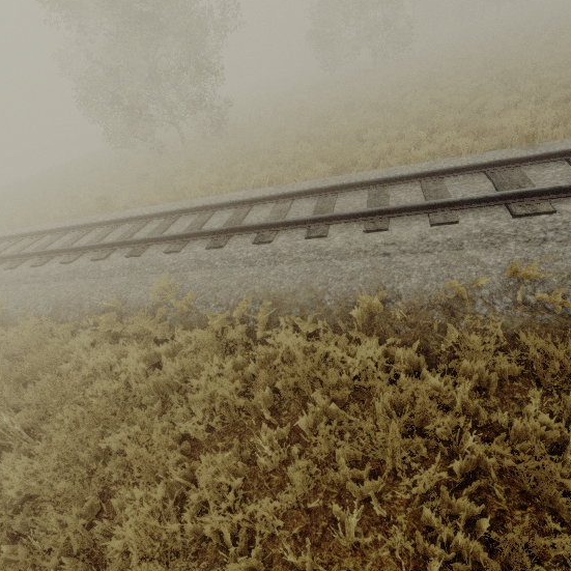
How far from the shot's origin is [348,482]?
316 cm

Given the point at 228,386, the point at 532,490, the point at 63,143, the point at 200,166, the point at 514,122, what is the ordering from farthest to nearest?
1. the point at 63,143
2. the point at 200,166
3. the point at 514,122
4. the point at 228,386
5. the point at 532,490

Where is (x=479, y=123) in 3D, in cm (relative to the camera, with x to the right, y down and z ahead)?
(555, -464, 959)

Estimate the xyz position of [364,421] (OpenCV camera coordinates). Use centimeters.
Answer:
(89, 154, 380)

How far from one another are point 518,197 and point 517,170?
1328 millimetres

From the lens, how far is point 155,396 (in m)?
4.64

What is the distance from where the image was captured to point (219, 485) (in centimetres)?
338

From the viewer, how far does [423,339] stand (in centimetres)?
443

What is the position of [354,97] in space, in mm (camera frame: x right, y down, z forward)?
(4060, -11024, 19467)

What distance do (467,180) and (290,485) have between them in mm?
6351

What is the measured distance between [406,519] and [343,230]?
14.6 feet

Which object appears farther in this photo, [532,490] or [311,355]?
[311,355]

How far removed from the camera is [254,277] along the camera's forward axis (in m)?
5.89

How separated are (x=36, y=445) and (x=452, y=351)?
583 cm

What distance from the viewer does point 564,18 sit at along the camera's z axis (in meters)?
26.1

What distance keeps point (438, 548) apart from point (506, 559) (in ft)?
1.92

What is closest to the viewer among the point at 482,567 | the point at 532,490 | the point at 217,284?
the point at 482,567

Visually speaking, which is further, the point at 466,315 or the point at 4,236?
the point at 4,236

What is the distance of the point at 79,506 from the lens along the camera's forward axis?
3412 mm

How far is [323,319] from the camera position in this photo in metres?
4.94

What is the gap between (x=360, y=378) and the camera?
4.06 meters

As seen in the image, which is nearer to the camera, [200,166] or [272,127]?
[200,166]

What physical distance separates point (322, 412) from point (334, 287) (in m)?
1.96
